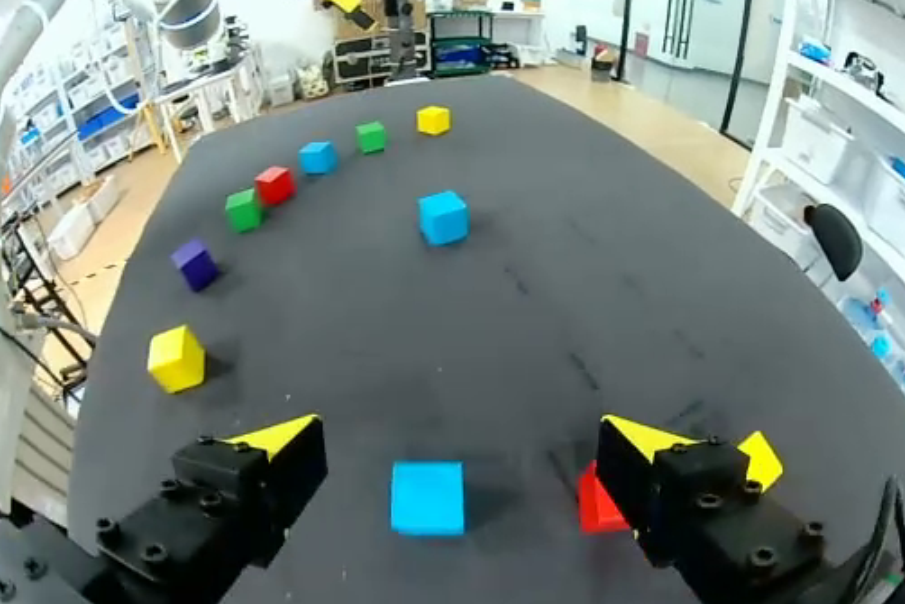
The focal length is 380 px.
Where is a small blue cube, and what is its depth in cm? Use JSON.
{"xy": [446, 220], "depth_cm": 29.7}
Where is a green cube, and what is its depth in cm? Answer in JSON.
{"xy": [244, 210], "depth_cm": 31.8}
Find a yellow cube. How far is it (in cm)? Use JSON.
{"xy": [177, 354], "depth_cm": 18.5}
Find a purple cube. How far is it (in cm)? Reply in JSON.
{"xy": [193, 260], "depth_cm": 25.6}
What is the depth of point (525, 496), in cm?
16.7
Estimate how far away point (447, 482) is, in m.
0.15
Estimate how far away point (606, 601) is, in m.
0.12
